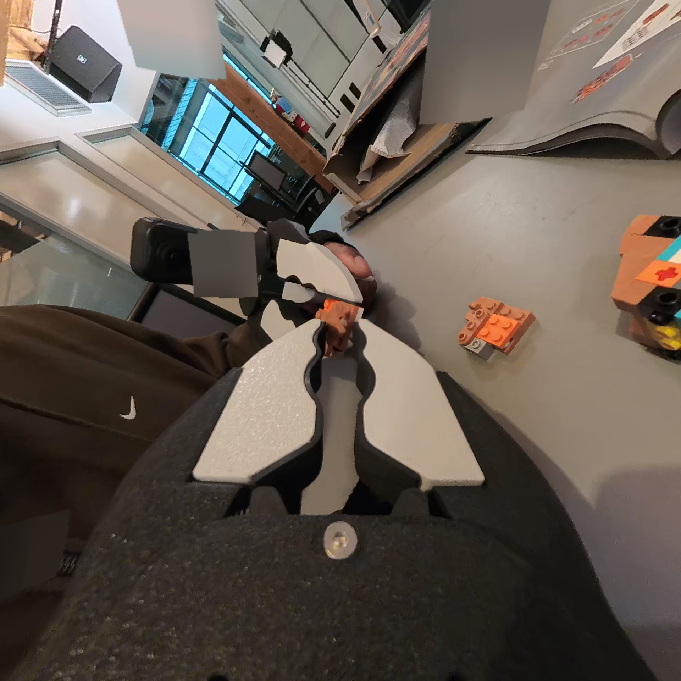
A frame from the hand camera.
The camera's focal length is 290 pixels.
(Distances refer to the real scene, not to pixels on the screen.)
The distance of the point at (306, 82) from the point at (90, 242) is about 4.15 metres.
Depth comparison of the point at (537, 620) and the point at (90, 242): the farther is the point at (90, 242).
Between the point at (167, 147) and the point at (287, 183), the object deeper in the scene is the point at (167, 147).
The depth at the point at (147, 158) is 3.24 metres.
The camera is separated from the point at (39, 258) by 2.06 metres.
